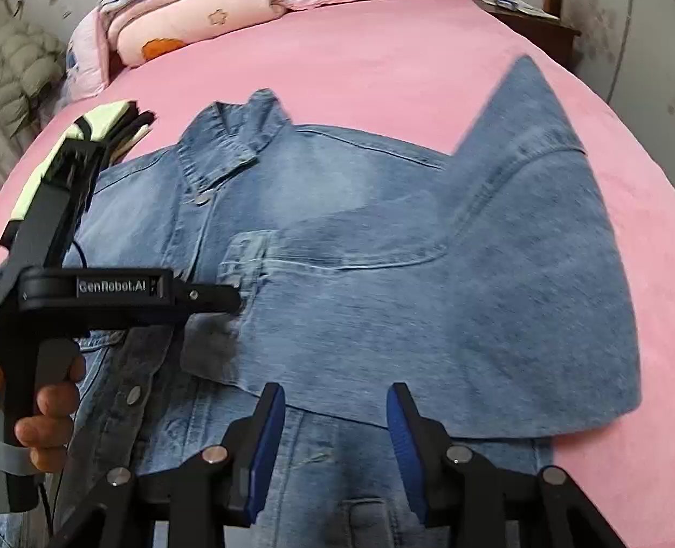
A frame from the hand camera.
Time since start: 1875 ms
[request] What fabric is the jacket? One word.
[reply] Denim
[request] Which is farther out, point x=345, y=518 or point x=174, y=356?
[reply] Point x=174, y=356.
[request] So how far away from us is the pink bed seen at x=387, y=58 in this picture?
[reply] 49.3 centimeters.
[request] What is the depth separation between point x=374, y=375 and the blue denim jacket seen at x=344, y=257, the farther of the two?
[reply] 5.2 centimeters.
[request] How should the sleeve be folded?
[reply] grip the cuff and lay it flat
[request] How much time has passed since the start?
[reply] 1875 ms
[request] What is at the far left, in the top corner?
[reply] a puffy green-grey coat
